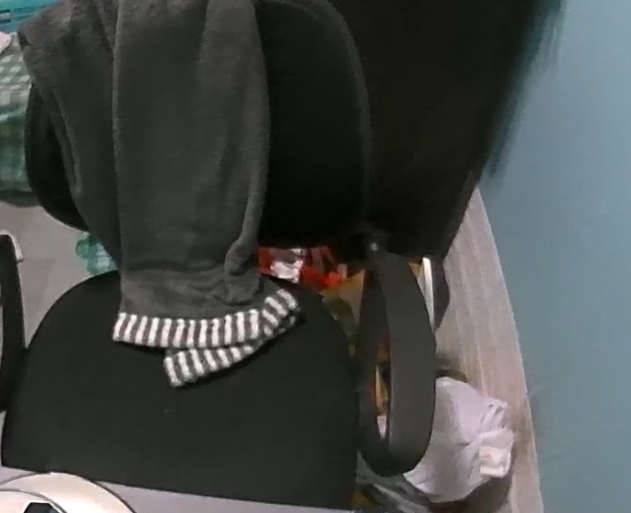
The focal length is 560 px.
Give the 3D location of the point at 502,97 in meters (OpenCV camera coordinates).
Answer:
(0.345, -0.299, 0.966)

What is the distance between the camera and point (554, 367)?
0.769 meters

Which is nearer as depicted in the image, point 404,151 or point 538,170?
point 538,170

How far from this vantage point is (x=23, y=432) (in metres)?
0.621

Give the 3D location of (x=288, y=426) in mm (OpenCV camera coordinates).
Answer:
(-32, 213, 684)

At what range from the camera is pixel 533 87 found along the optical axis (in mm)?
864

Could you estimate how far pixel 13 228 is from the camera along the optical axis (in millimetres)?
1443

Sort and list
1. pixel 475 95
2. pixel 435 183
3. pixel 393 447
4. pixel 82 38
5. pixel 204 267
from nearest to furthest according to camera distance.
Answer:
pixel 393 447 < pixel 82 38 < pixel 204 267 < pixel 475 95 < pixel 435 183

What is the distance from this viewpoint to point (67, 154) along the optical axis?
65.8 cm

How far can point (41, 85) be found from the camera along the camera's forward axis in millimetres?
587

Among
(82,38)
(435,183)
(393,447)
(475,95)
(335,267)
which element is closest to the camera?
(393,447)

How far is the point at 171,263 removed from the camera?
2.525 ft

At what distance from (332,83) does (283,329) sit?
335 mm

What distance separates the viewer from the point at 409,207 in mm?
1157

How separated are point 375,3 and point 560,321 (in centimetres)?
54.3

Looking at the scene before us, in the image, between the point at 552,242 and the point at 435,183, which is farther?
the point at 435,183

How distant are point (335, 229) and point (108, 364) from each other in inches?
13.90

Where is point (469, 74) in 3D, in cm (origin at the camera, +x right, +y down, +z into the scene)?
(27.3, -32.1, 92.2)

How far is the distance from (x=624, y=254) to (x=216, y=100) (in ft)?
1.699

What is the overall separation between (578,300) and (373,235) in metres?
0.570

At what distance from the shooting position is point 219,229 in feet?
2.452

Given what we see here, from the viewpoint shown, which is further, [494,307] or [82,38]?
[494,307]

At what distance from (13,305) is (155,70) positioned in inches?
14.93
